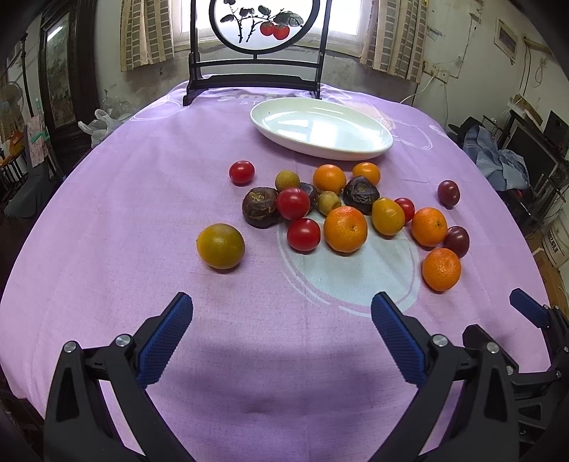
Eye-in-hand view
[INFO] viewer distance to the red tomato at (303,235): 190 millimetres.
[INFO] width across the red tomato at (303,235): 30 millimetres.
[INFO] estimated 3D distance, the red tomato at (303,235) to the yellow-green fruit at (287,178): 58 millimetres.
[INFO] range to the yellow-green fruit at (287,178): 207 millimetres.
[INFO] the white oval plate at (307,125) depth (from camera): 376 millimetres.
